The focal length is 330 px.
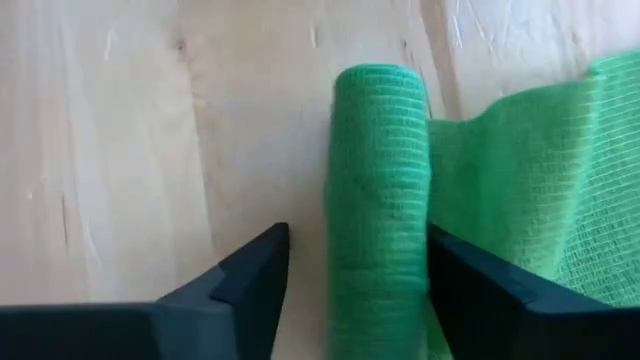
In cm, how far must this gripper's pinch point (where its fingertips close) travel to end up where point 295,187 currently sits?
2.6

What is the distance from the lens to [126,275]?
10.6 centimetres

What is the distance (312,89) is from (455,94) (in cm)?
5.1

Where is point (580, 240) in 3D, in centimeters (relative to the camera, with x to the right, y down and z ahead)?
(8.5, 2.0, 10.6)

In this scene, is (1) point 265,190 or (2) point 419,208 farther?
(1) point 265,190

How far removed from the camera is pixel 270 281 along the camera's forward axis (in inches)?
3.22

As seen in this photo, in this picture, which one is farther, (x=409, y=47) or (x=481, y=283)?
(x=409, y=47)

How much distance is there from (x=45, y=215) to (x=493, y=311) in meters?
0.136

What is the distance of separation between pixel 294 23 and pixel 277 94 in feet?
0.090

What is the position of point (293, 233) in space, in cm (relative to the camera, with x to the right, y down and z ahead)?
(-1.1, 1.8, 10.9)

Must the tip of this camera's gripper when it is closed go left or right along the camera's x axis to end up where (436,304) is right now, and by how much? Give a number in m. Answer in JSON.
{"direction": "right", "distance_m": 0.021}

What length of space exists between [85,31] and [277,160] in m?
0.083

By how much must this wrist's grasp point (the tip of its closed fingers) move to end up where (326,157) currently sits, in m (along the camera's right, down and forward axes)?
(-0.010, -0.027, 0.003)

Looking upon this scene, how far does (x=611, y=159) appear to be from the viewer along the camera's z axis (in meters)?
0.109

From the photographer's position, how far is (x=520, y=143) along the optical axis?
9.6cm

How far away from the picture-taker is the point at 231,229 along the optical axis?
10.8 centimetres

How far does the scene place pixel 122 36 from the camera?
0.374ft

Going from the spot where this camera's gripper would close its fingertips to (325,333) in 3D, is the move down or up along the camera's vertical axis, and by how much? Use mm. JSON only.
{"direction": "down", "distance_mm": 32}

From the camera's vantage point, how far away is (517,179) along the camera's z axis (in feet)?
0.313

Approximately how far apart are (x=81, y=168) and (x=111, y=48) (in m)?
0.044

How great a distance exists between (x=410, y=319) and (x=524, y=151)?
59 mm

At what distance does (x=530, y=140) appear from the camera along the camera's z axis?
3.72 inches

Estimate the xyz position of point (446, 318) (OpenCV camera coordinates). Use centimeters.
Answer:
(3.2, 3.7, 8.6)

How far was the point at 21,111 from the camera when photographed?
11.0cm

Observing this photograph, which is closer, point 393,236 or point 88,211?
point 393,236
